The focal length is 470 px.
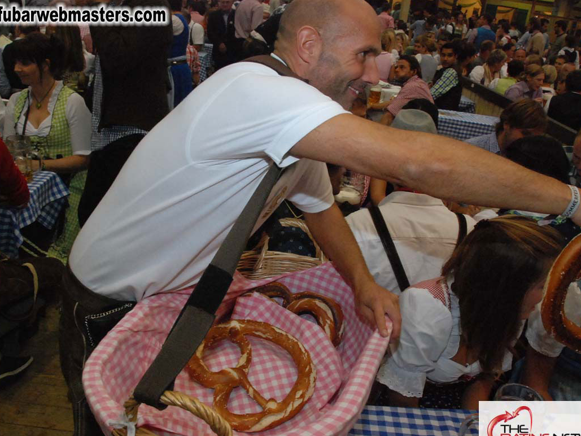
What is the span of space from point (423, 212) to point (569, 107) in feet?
13.4

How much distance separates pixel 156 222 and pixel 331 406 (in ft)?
2.01

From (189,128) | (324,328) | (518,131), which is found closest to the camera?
(189,128)

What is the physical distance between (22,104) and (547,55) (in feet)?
48.3

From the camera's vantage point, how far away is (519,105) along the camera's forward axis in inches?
148

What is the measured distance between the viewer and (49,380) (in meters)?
2.70

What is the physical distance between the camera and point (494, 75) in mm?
8183

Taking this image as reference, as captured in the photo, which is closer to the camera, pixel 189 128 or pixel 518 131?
pixel 189 128

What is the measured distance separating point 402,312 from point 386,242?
605mm

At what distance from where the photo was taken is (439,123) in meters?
5.29

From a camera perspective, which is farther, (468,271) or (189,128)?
(468,271)

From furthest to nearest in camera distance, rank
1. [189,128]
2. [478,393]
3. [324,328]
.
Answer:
[478,393] > [324,328] > [189,128]

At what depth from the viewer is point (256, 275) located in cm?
183

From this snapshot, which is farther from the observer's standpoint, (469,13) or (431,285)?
(469,13)

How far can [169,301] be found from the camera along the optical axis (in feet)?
4.04

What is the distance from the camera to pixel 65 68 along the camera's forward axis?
342 centimetres

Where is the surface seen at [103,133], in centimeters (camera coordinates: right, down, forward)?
(-127, -57, 322)

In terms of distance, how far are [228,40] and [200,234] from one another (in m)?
8.44

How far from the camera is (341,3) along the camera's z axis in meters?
1.23

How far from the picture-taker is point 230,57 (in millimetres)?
8887

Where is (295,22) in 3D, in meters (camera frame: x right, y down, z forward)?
(0.01, -0.52, 1.28)

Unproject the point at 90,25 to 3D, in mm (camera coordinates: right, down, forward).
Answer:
(-1280, -1226, 3027)

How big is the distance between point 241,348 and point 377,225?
40.0 inches
